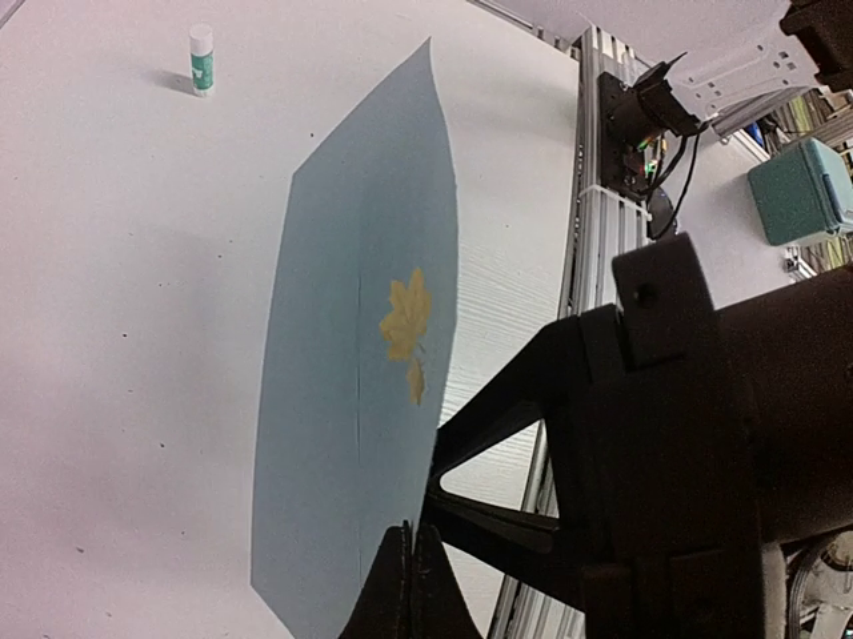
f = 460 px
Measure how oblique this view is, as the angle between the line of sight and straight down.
about 23 deg
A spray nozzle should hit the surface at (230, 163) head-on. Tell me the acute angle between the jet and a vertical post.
about 0 deg
